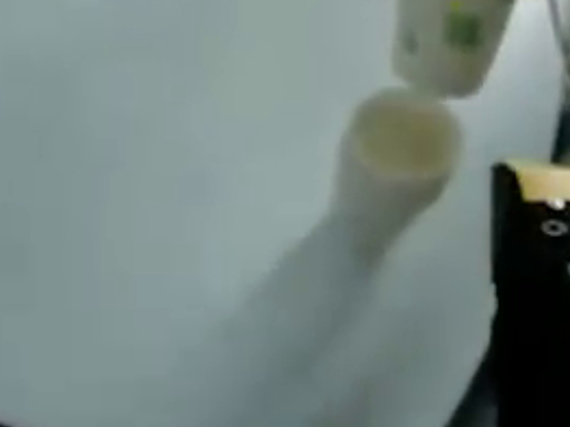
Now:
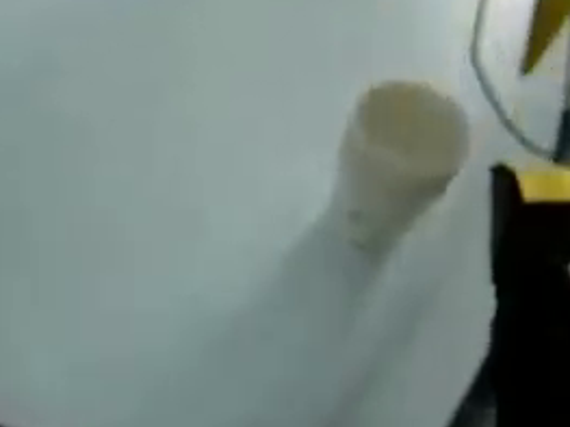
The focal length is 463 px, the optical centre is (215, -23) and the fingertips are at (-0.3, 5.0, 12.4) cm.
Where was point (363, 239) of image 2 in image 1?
[358, 245]
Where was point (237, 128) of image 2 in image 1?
[235, 137]
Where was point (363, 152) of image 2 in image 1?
[358, 161]
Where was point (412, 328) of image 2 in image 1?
[409, 329]
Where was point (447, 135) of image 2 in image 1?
[441, 143]
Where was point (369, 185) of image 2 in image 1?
[364, 193]
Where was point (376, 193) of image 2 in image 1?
[371, 201]
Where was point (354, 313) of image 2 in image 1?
[349, 316]
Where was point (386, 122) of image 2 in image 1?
[381, 132]
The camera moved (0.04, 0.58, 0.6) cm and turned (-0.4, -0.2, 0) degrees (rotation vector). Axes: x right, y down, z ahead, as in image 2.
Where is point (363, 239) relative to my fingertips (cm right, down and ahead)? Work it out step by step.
Match in image 1: (358, 245)
Lens distortion: too large to triangulate
Depth by eye ≈ 25.8 cm
Right of the camera ≈ 9.7 cm
Down from the camera ≈ 17.3 cm
From the fingertips = (right, down, depth) − fingertips = (9.7, 17.3, 25.8) − (-0.3, 5.0, 12.4) = (10.0, 12.3, 13.4) cm
Between the fingers? no
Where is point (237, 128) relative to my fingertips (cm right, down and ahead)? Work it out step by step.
Match in image 1: (235, 137)
Lens distortion: small
Without the rotation = (235, 137) rotated by (0.4, 0.2, 0) degrees = (237, 133)
Disparity in y = 133 − 128 = 5 px, too small to triangulate
Depth by eye ≈ 37.0 cm
Right of the camera ≈ 1.8 cm
Down from the camera ≈ 12.6 cm
From the fingertips = (right, down, depth) − fingertips = (1.8, 12.6, 37.0) − (-0.3, 5.0, 12.4) = (2.1, 7.6, 24.6) cm
Between the fingers? no
